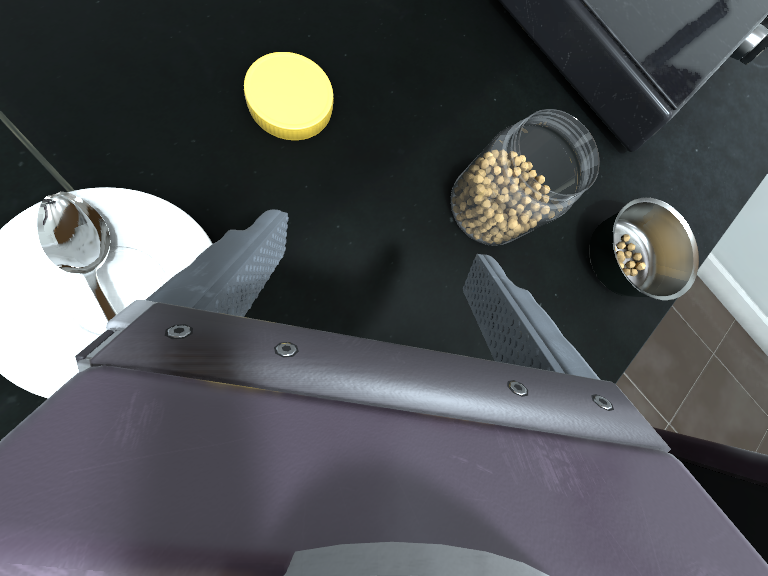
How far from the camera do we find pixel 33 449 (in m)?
0.041

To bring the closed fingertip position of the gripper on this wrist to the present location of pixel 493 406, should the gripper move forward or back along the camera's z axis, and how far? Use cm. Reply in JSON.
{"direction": "back", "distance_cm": 11.8}

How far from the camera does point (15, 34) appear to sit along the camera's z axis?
0.261 metres

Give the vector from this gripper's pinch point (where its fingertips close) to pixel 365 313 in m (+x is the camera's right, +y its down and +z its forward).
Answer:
(-0.014, 0.041, 0.102)

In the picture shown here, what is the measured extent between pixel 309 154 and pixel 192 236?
4.77 inches

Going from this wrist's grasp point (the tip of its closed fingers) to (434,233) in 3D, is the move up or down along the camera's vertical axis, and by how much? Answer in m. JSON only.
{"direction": "up", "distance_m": 0.032}

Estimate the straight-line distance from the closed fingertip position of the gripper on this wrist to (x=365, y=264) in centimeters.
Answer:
11.0

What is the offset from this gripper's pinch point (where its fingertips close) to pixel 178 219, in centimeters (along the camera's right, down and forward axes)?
(-15.0, -3.2, 6.3)

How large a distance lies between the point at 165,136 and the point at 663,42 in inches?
18.43

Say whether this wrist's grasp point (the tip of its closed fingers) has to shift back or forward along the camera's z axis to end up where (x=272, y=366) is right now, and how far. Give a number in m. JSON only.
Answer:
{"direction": "back", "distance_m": 0.122}

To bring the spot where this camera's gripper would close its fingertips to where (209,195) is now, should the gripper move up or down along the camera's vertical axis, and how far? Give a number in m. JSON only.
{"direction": "up", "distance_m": 0.057}

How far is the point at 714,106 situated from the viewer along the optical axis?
1.397 feet

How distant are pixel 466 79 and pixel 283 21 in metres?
0.186

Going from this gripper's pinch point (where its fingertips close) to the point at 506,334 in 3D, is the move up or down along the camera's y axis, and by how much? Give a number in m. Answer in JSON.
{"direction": "down", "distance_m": 0.038}

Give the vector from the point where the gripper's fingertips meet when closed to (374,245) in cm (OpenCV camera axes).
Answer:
(-0.7, -1.9, 11.3)

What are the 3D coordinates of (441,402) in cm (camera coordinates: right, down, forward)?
(1.1, 2.2, 6.5)

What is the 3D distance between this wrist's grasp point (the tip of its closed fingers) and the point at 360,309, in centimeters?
11.0

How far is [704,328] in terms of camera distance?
1.474m

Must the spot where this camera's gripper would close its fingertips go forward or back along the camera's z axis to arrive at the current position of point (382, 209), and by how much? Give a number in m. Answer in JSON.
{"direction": "forward", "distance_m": 0.120}

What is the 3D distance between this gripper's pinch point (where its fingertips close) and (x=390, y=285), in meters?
0.112
